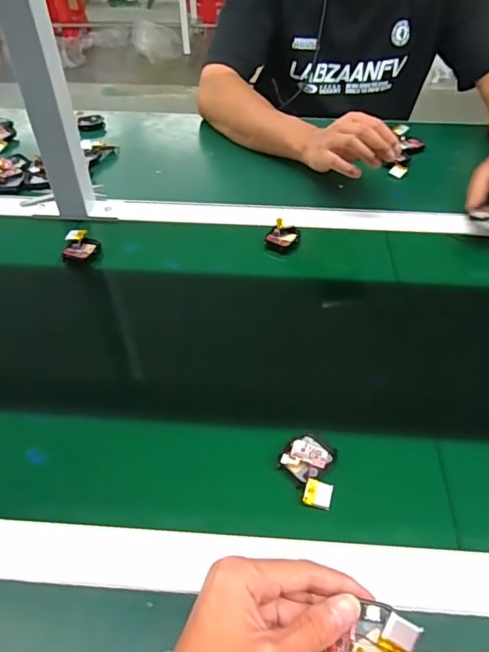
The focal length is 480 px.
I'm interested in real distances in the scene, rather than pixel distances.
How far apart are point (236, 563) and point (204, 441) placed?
8.01 inches

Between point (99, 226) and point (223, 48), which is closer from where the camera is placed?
point (99, 226)

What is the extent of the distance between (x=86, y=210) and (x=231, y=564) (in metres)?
0.505

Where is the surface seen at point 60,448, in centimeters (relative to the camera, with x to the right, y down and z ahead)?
(-16.3, 10.8, 42.5)

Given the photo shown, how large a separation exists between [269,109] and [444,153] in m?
0.317

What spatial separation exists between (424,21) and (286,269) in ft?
1.804

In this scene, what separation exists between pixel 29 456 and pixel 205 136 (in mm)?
621

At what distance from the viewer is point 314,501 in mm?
376

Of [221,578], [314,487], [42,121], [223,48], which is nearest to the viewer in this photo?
[221,578]

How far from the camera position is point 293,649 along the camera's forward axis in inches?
10.17

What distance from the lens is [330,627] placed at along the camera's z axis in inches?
10.83

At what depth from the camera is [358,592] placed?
301mm

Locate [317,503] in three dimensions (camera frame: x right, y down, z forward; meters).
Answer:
(0.057, 0.139, 0.376)

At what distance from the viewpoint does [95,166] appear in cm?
74.3

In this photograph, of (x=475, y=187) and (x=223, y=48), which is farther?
(x=223, y=48)

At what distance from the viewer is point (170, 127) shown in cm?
83.7

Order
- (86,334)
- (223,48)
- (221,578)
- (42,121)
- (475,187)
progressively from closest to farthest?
(221,578)
(42,121)
(475,187)
(86,334)
(223,48)

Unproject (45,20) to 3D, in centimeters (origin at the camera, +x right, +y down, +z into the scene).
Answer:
(-20.6, -31.5, 49.6)

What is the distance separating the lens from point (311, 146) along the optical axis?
0.676 m

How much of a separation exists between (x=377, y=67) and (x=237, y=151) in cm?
31.4

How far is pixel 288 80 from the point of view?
0.897 m

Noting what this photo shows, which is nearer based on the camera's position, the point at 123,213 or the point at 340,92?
the point at 123,213

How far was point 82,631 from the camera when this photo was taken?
32.3cm
